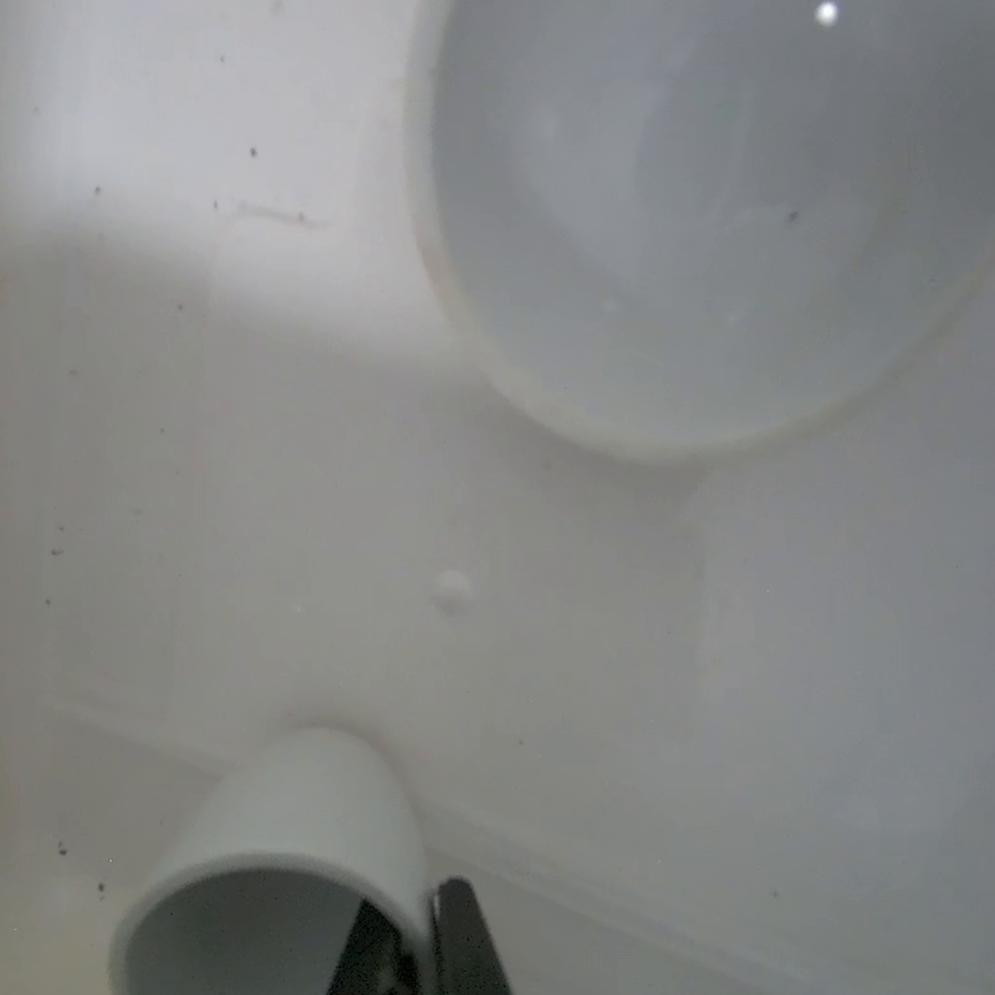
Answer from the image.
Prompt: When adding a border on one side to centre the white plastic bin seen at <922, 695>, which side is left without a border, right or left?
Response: left

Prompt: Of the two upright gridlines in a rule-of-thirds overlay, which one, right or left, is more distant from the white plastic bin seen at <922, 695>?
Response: left

